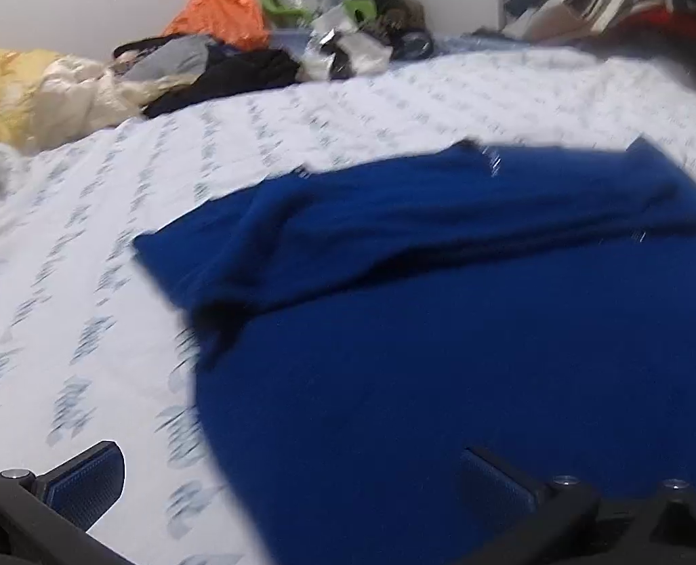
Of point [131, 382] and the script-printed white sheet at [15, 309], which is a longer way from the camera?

script-printed white sheet at [15, 309]

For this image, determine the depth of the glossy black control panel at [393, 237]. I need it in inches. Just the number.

Not in view.

